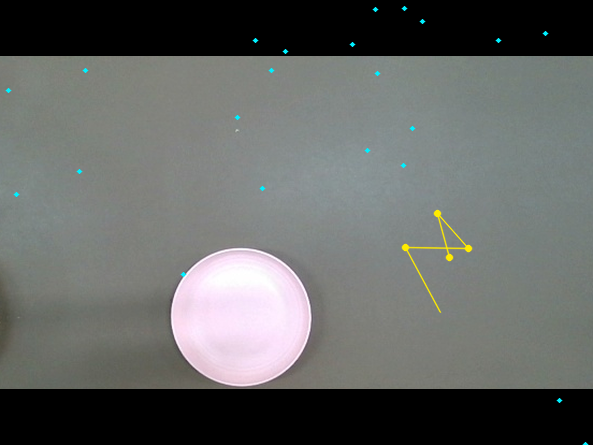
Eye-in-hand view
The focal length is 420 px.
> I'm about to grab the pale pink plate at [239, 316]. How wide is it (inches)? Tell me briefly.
I'd say 7.7in.
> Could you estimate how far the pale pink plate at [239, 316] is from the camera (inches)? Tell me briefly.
About 23.6in from the camera.
